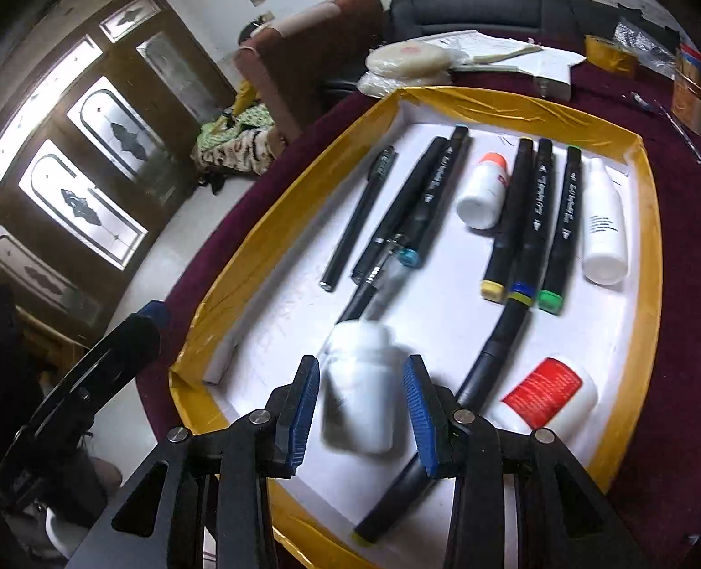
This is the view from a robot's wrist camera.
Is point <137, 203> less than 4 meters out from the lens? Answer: Yes.
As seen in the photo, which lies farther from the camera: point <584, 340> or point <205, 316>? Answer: point <205, 316>
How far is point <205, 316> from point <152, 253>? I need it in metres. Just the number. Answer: 2.82
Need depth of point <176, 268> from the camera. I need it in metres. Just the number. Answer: 1.84
